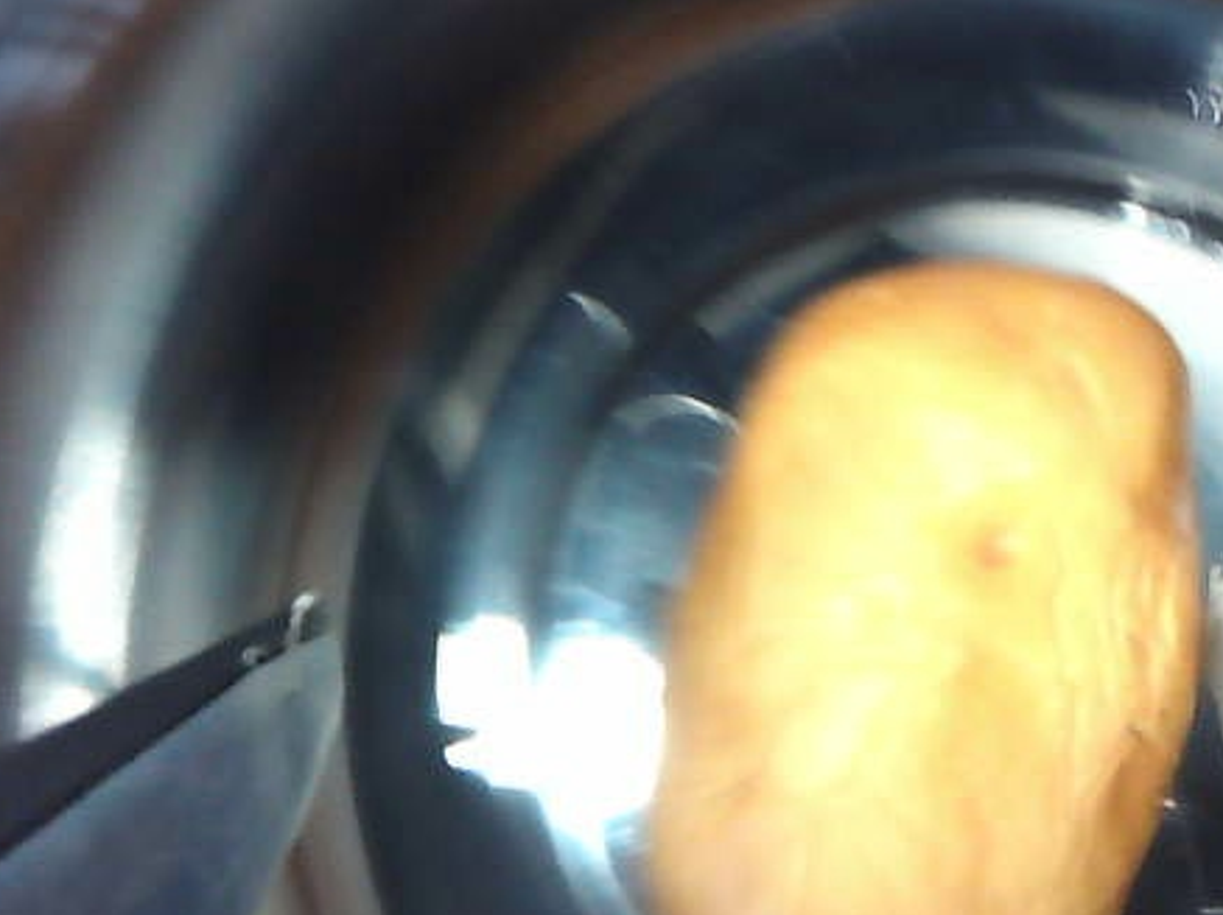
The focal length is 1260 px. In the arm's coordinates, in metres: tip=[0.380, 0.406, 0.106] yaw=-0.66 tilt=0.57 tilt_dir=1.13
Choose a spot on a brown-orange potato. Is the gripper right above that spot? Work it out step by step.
Brown-orange potato: at (944, 619)
Going straight down, the gripper lands at: (782, 634)
Error right in the picture ≈ 0.017 m
Error up in the picture ≈ 0.002 m
Picture right, in the arm's axes = (cos(yaw), sin(yaw)) = (cos(-0.66), sin(-0.66)) = (0.790, -0.613)
Picture up, in the arm's axes = (-sin(yaw), cos(yaw)) = (0.613, 0.790)
Move = error right × picture right + error up × picture up = 0.017 × (0.790, -0.613) + 0.002 × (0.613, 0.790) = (0.015, -0.009) m
Goal = tip + move = (0.380, 0.406) + (0.015, -0.009) = (0.395, 0.397) m
Distance to move = √(0.015² + (-0.009)²) = 0.017 m
Lined up (within 0.02 m)? 0.017 < 0.02, so yes
